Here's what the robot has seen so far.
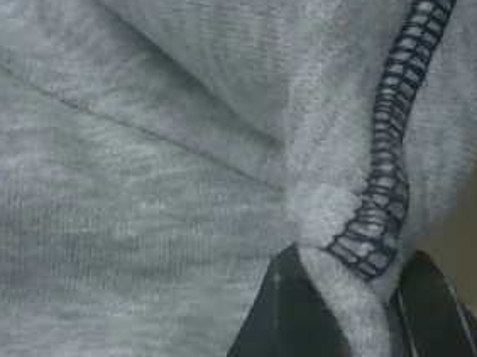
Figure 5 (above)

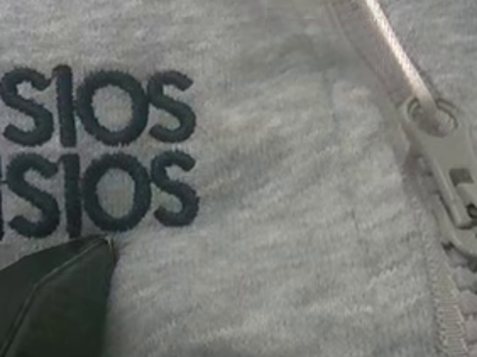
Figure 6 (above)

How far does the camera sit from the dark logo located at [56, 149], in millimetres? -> 105
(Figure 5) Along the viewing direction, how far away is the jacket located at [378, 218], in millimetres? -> 76
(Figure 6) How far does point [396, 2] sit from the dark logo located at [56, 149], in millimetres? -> 64
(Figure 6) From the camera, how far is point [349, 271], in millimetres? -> 96
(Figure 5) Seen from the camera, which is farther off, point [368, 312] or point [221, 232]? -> point [221, 232]
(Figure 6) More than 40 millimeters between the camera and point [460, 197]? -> Yes.
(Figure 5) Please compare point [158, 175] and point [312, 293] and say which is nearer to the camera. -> point [312, 293]
